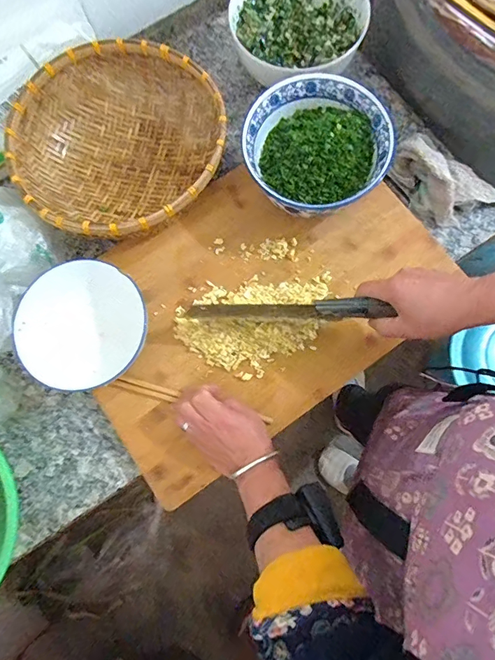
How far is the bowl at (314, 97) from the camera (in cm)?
53.4
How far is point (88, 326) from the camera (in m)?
0.47
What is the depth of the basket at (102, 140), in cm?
56.4
